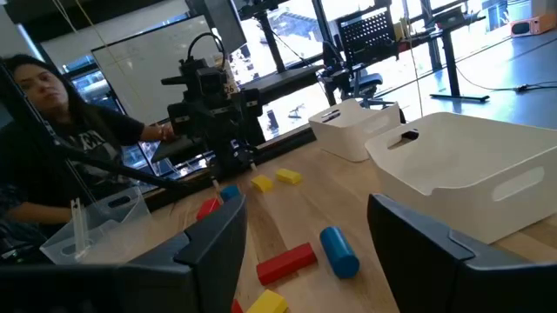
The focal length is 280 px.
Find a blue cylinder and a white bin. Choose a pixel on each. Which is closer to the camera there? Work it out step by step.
Blue cylinder: pixel (343, 260), depth ≈ 31.1 cm
White bin: pixel (343, 133), depth ≈ 55.1 cm
Depths: 31.1 < 55.1
Closer: blue cylinder
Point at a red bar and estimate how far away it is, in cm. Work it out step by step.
Pixel: (277, 268)
Opposite edges: (258, 276), (312, 251)
Size in pixels = √((312 - 258)² + (276 - 251)²) = 60 px
Real size ≈ 7.3 cm
Depth = focal length × real size / size in pixels = 280 × 7.3 / 60 = 34.1 cm
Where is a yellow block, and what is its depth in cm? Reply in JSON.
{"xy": [289, 176], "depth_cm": 59.3}
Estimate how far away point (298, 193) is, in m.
0.54
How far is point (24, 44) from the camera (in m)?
2.63
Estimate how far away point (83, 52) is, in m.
2.90
